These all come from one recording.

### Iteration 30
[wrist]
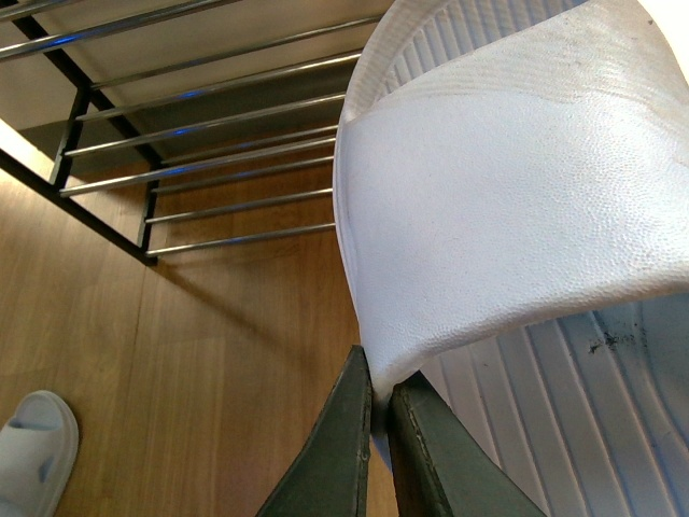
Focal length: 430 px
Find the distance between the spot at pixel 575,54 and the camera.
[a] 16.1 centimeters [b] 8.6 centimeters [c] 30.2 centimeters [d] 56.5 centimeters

[b] 8.6 centimeters

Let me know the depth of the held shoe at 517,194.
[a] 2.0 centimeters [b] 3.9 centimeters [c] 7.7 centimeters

[c] 7.7 centimeters

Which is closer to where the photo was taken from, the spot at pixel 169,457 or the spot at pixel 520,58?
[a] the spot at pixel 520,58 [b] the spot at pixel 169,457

[a] the spot at pixel 520,58


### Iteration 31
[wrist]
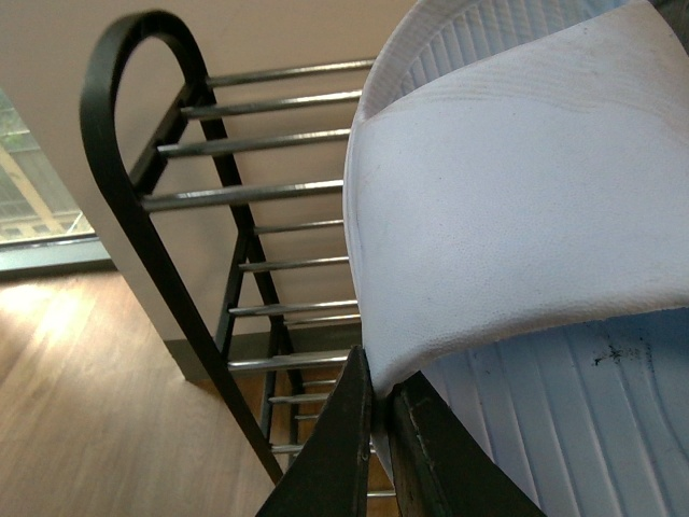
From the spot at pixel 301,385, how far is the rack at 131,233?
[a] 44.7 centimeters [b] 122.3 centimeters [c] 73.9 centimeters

[a] 44.7 centimeters


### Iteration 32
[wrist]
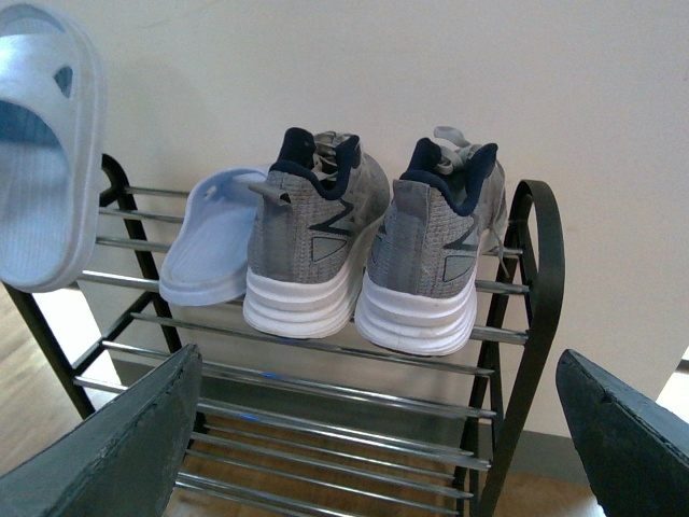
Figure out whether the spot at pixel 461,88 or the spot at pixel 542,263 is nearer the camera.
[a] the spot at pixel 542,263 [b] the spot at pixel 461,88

[a] the spot at pixel 542,263

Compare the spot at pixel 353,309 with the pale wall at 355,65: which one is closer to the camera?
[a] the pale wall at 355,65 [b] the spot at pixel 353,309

[b] the spot at pixel 353,309

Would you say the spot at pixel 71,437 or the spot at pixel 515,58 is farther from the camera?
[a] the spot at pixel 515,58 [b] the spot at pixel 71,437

[a] the spot at pixel 515,58

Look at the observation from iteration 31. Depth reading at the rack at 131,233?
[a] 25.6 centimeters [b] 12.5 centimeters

[a] 25.6 centimeters


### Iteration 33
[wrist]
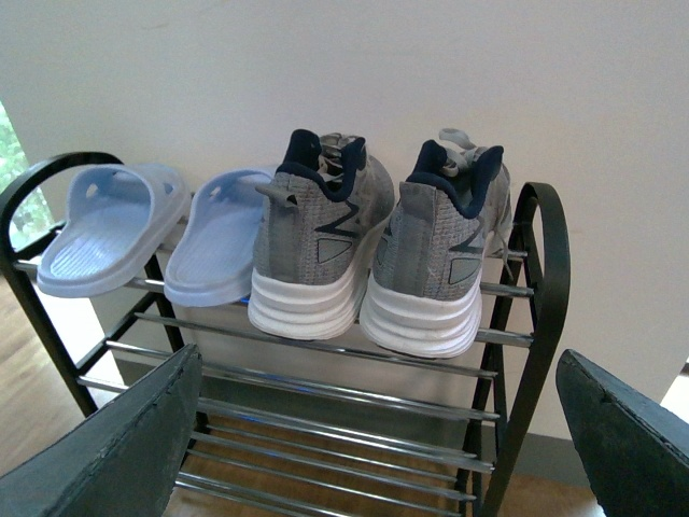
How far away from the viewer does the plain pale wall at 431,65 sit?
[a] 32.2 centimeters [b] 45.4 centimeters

[b] 45.4 centimeters

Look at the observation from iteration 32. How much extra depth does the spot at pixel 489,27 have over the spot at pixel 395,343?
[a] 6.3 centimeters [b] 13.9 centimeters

[b] 13.9 centimeters

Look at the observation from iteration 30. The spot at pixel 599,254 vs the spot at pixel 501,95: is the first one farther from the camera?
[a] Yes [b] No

[b] No

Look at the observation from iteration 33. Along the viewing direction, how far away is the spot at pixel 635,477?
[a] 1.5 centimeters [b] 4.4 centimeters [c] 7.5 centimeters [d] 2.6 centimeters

[c] 7.5 centimeters

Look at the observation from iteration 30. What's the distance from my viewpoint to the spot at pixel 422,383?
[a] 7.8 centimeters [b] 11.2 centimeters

[a] 7.8 centimeters

